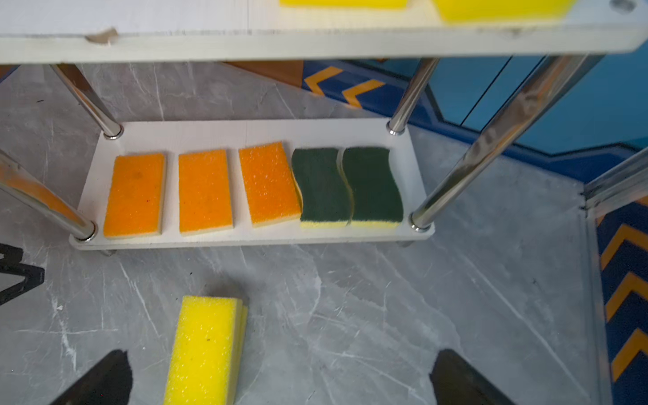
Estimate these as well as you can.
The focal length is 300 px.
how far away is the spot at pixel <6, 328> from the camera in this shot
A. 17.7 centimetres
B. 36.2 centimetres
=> B
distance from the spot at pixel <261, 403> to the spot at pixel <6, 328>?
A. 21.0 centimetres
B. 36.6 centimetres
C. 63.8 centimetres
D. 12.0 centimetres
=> B
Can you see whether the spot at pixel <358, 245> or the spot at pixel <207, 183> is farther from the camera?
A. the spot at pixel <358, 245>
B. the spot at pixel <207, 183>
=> A
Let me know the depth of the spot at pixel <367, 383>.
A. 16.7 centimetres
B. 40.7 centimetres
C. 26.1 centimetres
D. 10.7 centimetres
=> B
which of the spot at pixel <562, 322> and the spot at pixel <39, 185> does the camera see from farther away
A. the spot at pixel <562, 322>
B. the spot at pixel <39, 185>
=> A
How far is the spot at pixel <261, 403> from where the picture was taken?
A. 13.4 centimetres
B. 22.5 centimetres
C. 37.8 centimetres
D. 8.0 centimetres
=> C
